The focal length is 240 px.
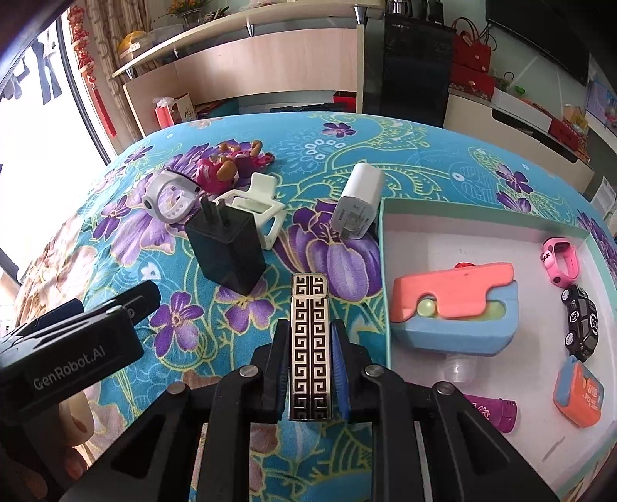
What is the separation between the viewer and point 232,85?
3.663 ft

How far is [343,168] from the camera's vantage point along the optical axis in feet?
0.734

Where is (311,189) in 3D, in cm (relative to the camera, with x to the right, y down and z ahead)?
(0.4, -6.9, 20.9)

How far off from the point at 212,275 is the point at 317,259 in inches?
2.95

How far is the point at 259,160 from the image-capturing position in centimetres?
22.8

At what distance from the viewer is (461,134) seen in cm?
26.7

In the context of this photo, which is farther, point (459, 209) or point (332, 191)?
point (332, 191)

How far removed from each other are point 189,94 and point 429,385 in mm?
1859

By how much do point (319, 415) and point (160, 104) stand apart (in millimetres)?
1518

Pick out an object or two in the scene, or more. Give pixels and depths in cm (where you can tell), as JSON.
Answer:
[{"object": "floral bedspread", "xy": [405, 154], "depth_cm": 23.2}, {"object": "black toy car", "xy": [582, 324]}, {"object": "black charger", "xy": [228, 247], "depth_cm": 12.2}, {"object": "pink watch", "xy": [558, 258]}, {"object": "white watch", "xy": [169, 197], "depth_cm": 22.9}, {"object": "white charger", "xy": [357, 204], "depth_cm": 15.1}]

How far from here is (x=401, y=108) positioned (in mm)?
916

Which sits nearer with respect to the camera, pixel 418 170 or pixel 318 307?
pixel 318 307

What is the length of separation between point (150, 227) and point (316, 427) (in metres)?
0.231

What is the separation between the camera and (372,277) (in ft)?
0.513

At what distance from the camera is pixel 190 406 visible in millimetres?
62

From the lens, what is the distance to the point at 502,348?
0.240 ft

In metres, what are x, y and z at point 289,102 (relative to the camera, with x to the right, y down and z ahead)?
(-0.122, -1.106, 1.323)
